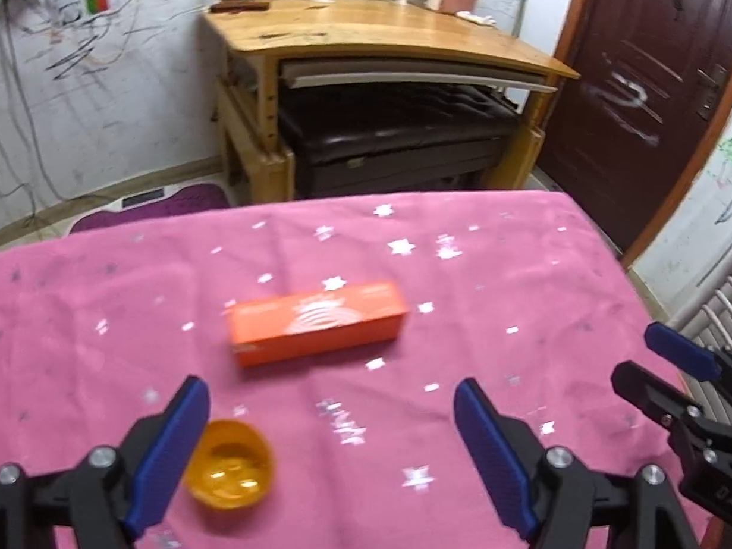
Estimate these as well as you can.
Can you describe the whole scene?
A table covered with a pink star-print cloth holds an orange box and a small yellow-orange cup, with black and blue gripper fingers reaching in at the bottom and right. Behind it are a wooden desk with a dark padded seat tucked under it, scribbled white walls and a dark reddish-brown door.

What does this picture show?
It shows robot gripper fingers over a cloth-covered table with a box and a small cup on it, in a room with a wooden desk and a door.

Ignore everything else; how wide is the orange carton box seen at 318,322? Answer in a sentence.
It measures about 3.2 centimetres.

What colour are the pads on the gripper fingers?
Dark blue

depth of the wooden desk seen at 385,35
Tell me briefly.
Close to 67.9 centimetres.

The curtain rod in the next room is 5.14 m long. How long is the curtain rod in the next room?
5.14 m

Along its longest axis, how long is the orange carton box seen at 318,322? Tell me briefly.
9.4 centimetres, roughly.

